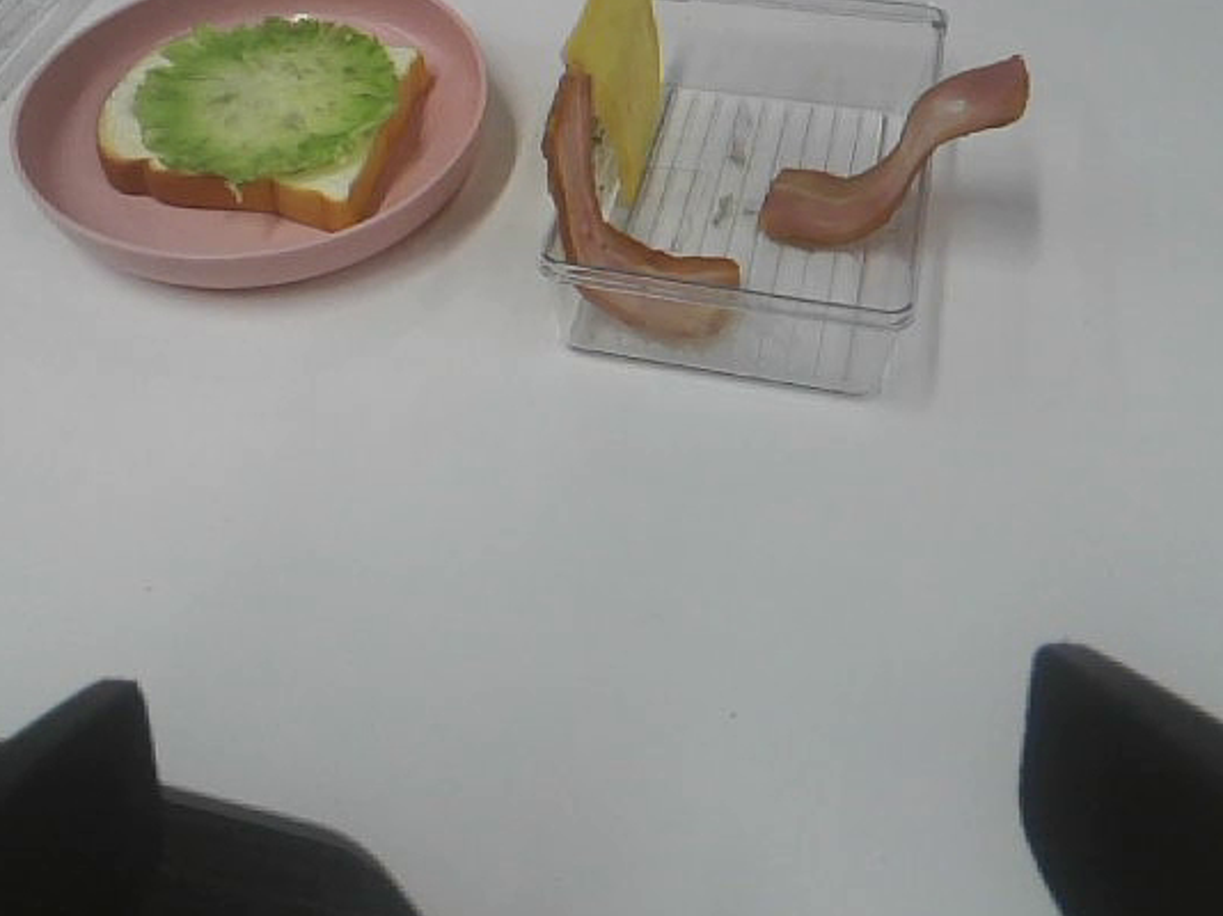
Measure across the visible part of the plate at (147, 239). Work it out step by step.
Physical span ≈ 19.4 cm
Opposite edges: (22, 174), (487, 81)
Span in the image = √((487 - 22)² + (174 - 81)²) = 474 px
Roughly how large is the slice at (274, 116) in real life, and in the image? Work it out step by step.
Physical span ≈ 12.9 cm
Opposite edges: (113, 90), (402, 138)
Span in the image = √((402 - 113)² + (138 - 90)²) = 293 px
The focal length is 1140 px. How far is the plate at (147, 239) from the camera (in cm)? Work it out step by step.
Distance = focal length × physical span / span in the image = 1140 × 19.4 / 474 = 46.7 cm
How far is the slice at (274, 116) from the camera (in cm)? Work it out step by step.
Distance = focal length × physical span / span in the image = 1140 × 12.9 / 293 = 50.2 cm
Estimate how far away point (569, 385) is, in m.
0.43
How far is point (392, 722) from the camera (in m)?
0.35
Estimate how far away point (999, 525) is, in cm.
38.4
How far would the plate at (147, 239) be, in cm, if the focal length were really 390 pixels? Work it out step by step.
Distance = focal length × physical span / span in the image = 390 × 19.4 / 474 = 16.0 cm
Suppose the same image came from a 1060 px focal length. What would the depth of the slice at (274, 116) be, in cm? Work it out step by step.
Distance = focal length × physical span / span in the image = 1060 × 12.9 / 293 = 46.7 cm
